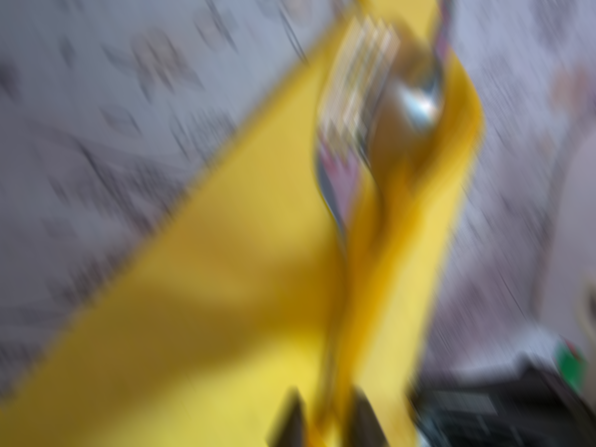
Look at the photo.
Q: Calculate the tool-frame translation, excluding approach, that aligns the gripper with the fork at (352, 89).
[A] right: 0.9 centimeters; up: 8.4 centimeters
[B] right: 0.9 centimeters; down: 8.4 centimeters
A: A
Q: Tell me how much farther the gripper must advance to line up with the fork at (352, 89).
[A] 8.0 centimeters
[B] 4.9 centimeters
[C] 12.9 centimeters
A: B
